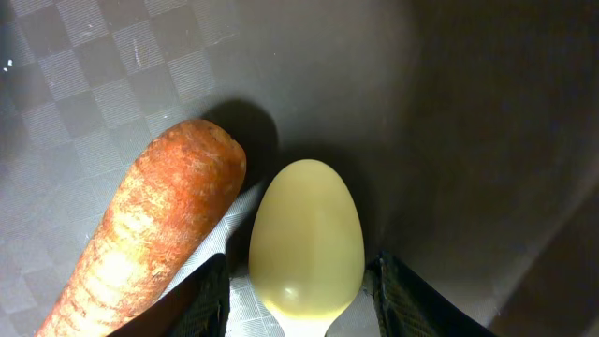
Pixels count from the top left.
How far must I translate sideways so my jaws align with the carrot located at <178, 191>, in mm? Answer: That's 26 millimeters to the left.
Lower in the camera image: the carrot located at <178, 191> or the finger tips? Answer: In the camera image, the finger tips appear lower than the carrot located at <178, 191>.
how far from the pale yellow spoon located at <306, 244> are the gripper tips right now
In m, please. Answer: I estimate 0.016 meters.
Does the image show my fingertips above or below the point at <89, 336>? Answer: In the image, the fingertips are above the point at <89, 336>.
